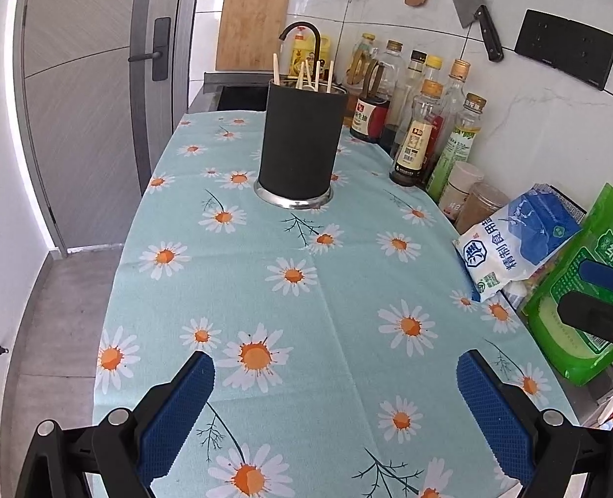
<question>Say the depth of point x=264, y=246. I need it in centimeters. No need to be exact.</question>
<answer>Close to 35 centimeters.</answer>
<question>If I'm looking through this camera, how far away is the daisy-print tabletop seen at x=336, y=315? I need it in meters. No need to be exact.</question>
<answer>About 0.29 meters from the camera.</answer>
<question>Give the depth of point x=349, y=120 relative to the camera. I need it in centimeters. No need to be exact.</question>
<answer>Point x=349, y=120 sits about 75 centimeters away.</answer>
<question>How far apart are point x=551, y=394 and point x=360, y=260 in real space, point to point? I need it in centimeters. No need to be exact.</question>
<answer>28 centimeters</answer>
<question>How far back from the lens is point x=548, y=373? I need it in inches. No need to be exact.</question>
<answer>About 10 inches from the camera.</answer>
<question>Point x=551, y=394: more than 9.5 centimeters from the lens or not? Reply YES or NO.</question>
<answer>YES</answer>
